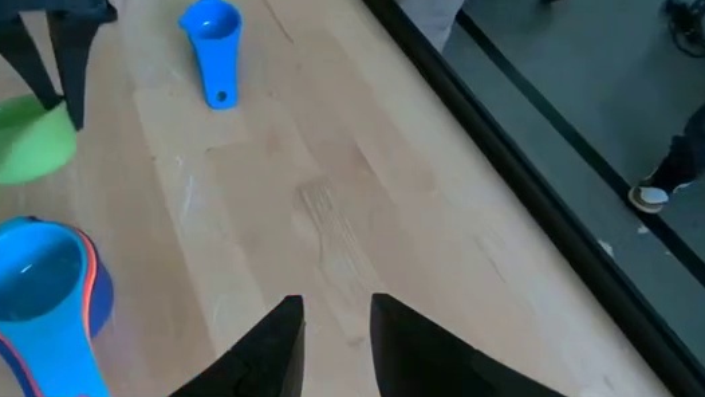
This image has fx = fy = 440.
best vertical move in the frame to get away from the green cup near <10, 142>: down
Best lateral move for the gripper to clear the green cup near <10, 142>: right.
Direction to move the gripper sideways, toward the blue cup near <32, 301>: left.
